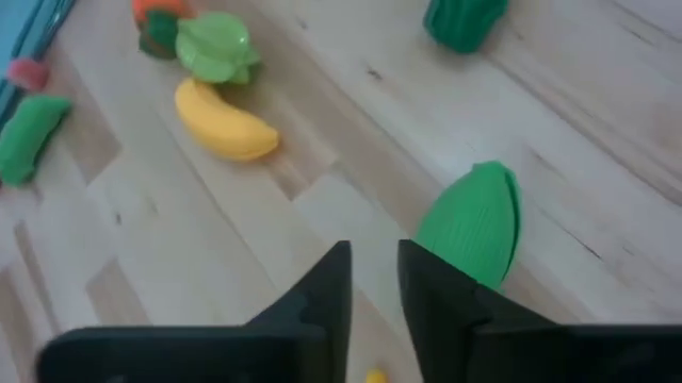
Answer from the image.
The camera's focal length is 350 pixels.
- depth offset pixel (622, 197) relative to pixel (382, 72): -56 millimetres
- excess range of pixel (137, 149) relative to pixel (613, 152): 102 millimetres
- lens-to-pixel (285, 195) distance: 242 millimetres
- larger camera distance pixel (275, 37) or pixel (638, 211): pixel (275, 37)
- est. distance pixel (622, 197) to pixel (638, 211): 10 millimetres
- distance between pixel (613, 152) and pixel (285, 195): 198 millimetres
